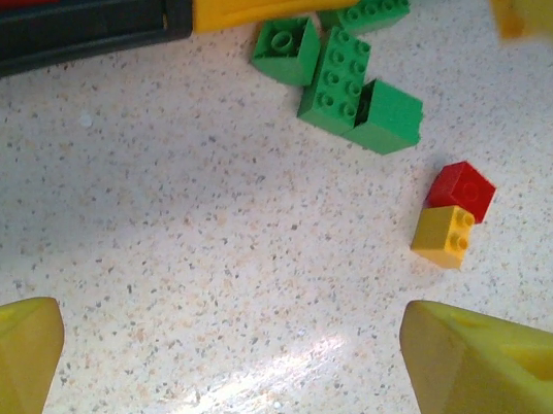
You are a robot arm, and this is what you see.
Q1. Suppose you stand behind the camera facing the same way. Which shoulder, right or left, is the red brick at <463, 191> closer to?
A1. right

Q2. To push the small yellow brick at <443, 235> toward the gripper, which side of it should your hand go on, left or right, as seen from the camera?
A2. right

